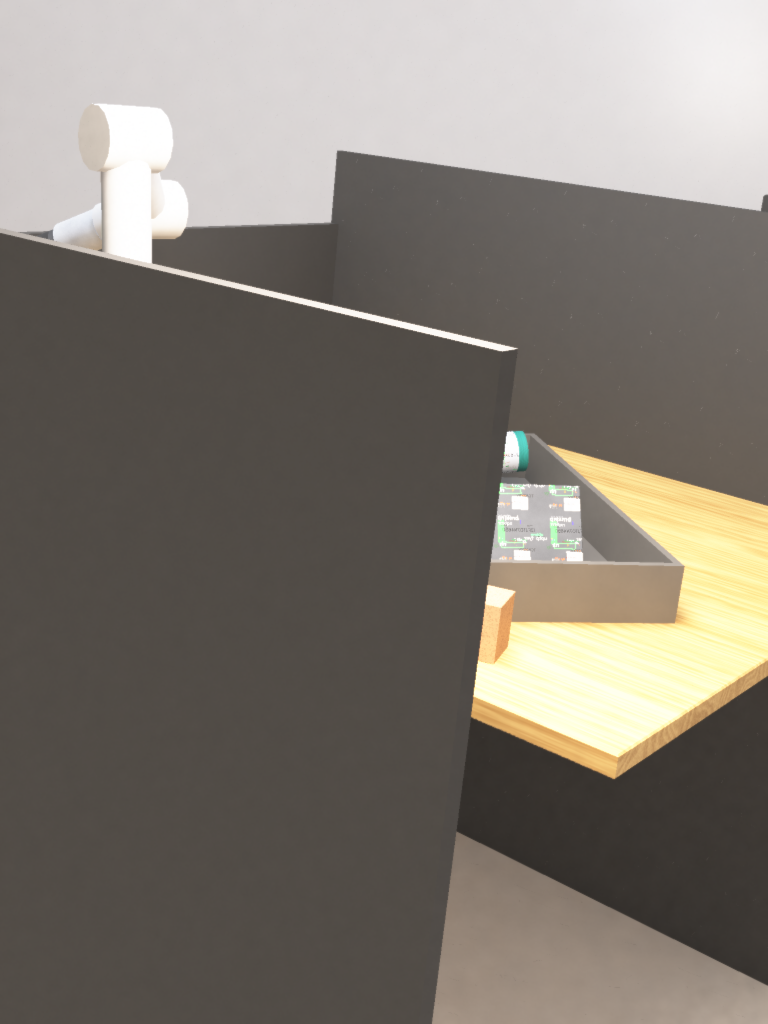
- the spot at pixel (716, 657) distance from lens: 1.56 m
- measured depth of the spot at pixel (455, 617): 1.00 m
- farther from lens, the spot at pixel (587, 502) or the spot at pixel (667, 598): the spot at pixel (587, 502)
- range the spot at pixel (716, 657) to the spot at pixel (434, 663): 0.64 m
